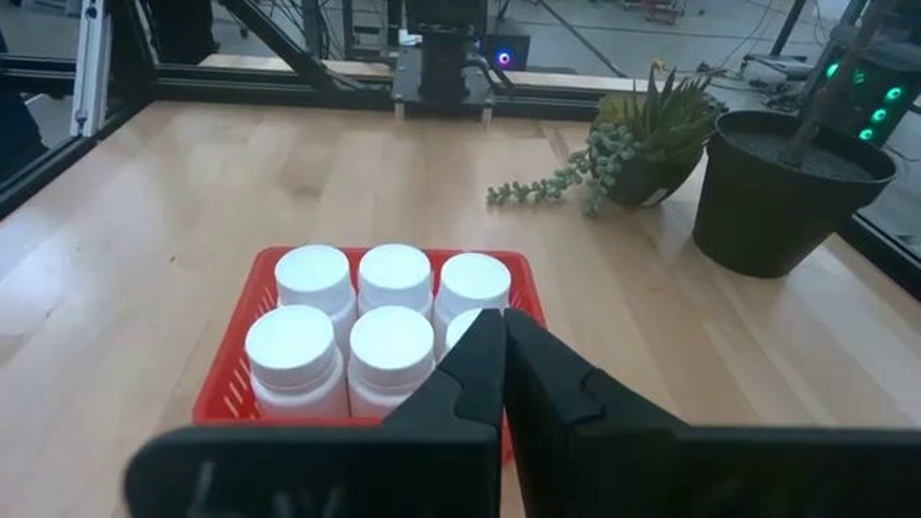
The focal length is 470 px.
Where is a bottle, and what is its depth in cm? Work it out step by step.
Location: (292, 351)
Edge pixels: (251, 369), (341, 359)
Apparent span = √((341 - 251)² + (369 - 359)²) = 91 px
Real span ≈ 3.7 cm
Depth = focal length · real span / apparent span = 470 · 3.7 / 91 = 19.1 cm
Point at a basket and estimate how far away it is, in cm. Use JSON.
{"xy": [225, 403], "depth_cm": 19.2}
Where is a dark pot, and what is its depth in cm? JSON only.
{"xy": [772, 209], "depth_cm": 33.0}
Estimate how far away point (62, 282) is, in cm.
31.1
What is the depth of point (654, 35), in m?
4.213
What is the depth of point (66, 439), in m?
0.229
